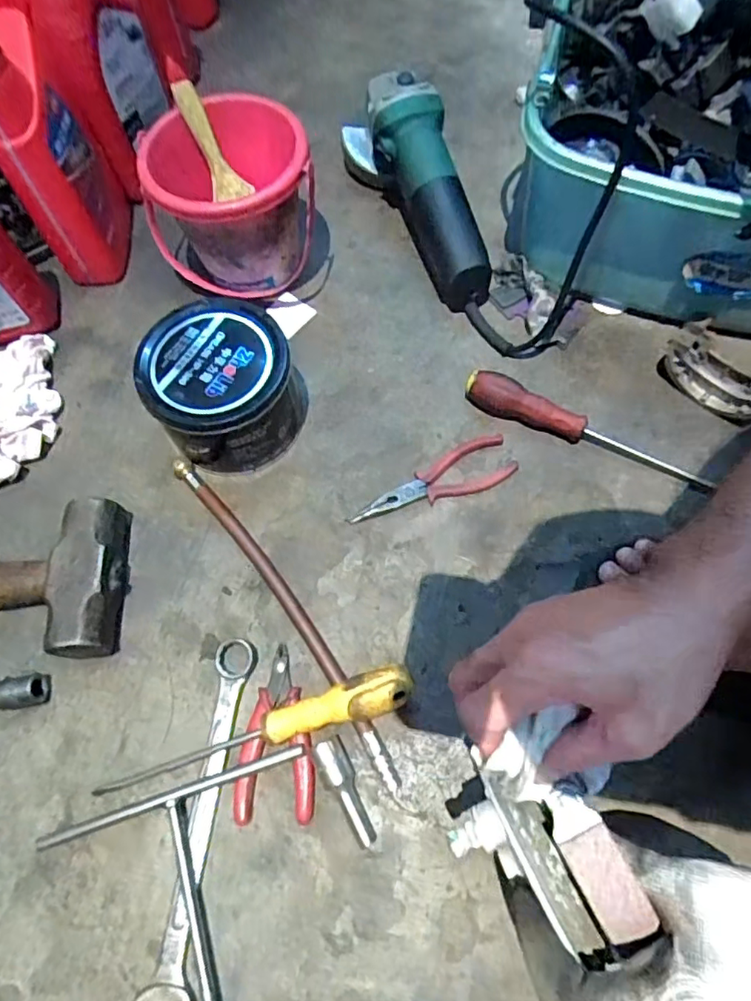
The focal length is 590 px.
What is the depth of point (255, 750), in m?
0.426
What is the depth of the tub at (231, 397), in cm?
51.9
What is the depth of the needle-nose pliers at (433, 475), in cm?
52.3
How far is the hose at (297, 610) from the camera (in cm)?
48.1
